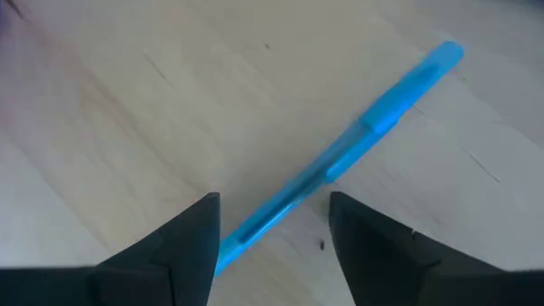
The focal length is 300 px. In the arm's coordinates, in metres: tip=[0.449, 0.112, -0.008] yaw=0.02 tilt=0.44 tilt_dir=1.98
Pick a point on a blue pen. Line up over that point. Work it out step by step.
Blue pen: at (361, 138)
Where the gripper would land: (280, 206)
Offset right in the image: about 0.029 m
Offset up in the image: about 0.024 m
Image right, in the arm's axes = (cos(yaw), sin(yaw)) = (cos(0.02), sin(0.02)) = (1.000, 0.020)
Image up, in the arm's axes = (-sin(yaw), cos(yaw)) = (-0.020, 1.000)
Move = offset right * image right + offset up * image up = 0.029 * (1.000, 0.020) + 0.024 * (-0.020, 1.000) = (0.029, 0.025) m
Goal = tip + move = (0.449, 0.112) + (0.029, 0.025) = (0.478, 0.137) m
Length of the move = sqrt(0.029^2 + 0.025^2) = 0.038 m
Already lined up (within 0.02 m)? 0.038 >= 0.02, so no
